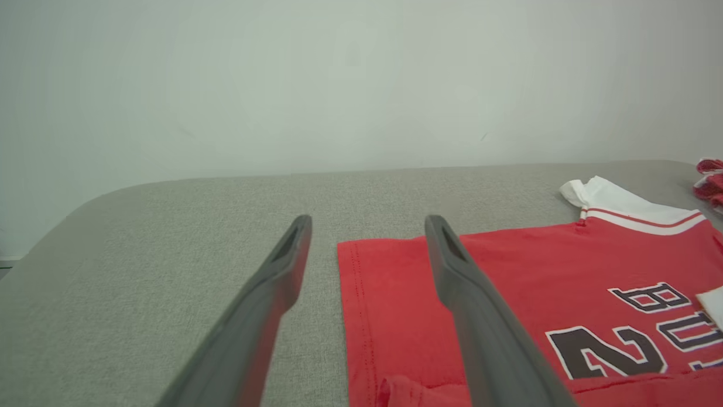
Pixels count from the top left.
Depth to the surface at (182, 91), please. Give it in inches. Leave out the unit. 17.4
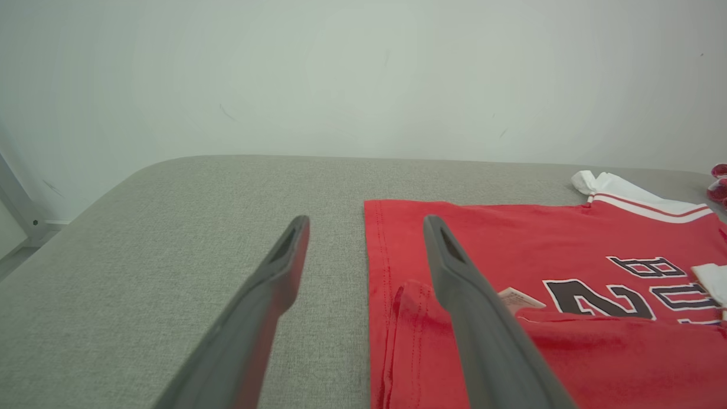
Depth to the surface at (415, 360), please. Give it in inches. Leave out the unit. 6.8
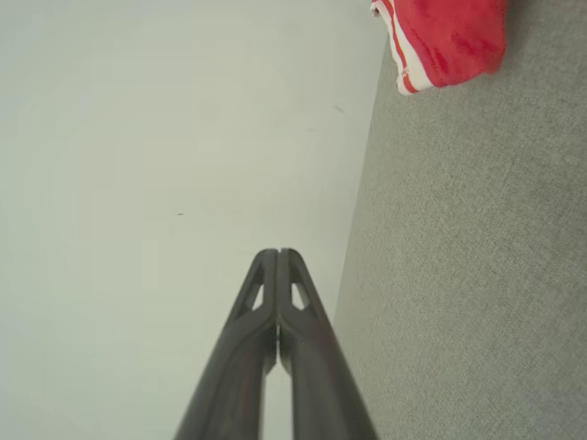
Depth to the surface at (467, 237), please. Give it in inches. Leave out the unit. 7.9
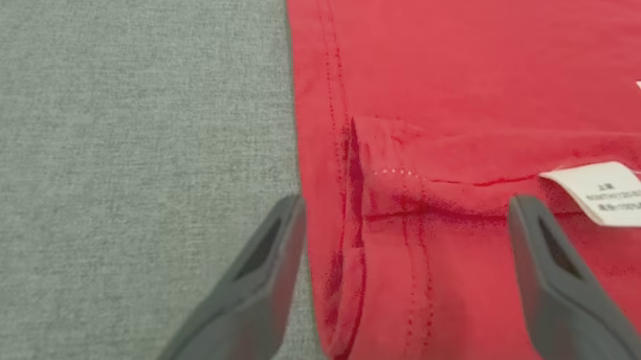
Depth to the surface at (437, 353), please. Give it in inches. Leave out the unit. 4.8
